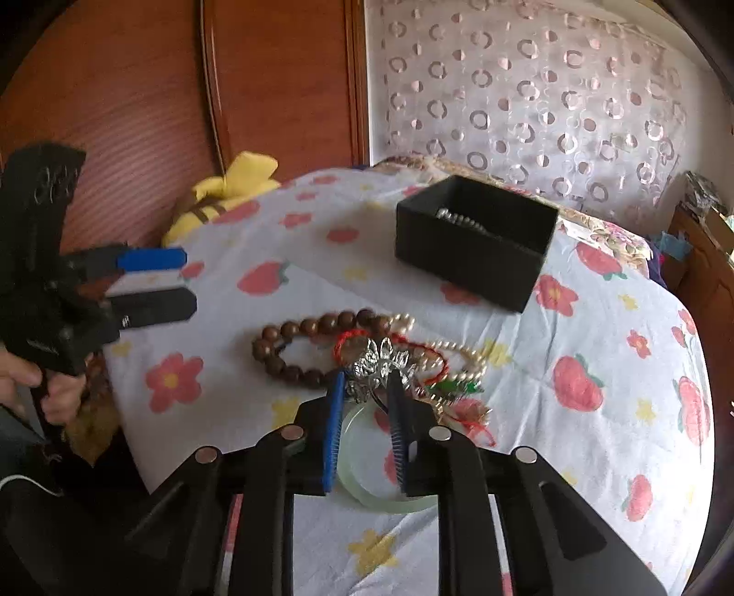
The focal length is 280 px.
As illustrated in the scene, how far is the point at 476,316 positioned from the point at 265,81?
1005 millimetres

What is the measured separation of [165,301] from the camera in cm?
11.2

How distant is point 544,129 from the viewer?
4.276 feet

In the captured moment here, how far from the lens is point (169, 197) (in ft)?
2.103

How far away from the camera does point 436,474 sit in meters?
0.065

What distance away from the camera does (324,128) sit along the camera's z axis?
1017mm

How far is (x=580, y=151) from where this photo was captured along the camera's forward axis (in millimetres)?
1236

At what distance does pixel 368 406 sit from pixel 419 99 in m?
2.232

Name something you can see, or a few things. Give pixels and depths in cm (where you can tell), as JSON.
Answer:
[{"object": "brown wooden bead bracelet", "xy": [312, 342]}, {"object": "black open box", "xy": [477, 241], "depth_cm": 19.4}, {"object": "pale green bangle", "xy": [367, 477]}, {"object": "wooden headboard", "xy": [184, 115], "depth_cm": 54.6}, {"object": "pearl strand", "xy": [461, 349]}, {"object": "silver hair comb", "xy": [379, 365]}]

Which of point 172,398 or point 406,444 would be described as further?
point 172,398

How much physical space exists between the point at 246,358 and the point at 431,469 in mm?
157

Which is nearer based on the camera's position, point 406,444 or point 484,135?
point 406,444

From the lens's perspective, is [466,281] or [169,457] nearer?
[169,457]

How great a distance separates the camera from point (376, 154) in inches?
84.91

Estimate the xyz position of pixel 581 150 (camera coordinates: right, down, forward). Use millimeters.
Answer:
(1419, -1048, 1229)

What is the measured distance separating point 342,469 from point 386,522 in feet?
0.124

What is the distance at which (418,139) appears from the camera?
188.2 cm

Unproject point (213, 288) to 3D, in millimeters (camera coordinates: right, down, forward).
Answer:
(-147, -21, 244)
